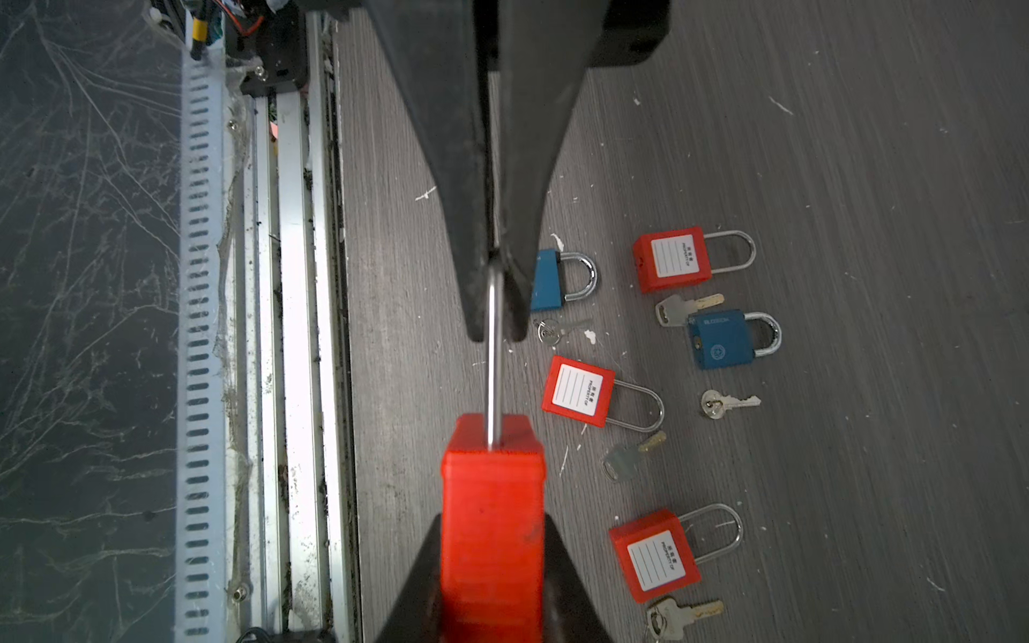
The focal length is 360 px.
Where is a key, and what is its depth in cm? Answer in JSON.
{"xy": [716, 403], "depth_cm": 26.4}
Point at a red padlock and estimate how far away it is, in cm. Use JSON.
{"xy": [673, 262], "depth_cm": 26.6}
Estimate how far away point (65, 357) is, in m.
0.298
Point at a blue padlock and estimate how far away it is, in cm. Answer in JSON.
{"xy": [720, 333], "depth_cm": 26.2}
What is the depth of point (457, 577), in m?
0.069
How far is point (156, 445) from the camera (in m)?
0.283
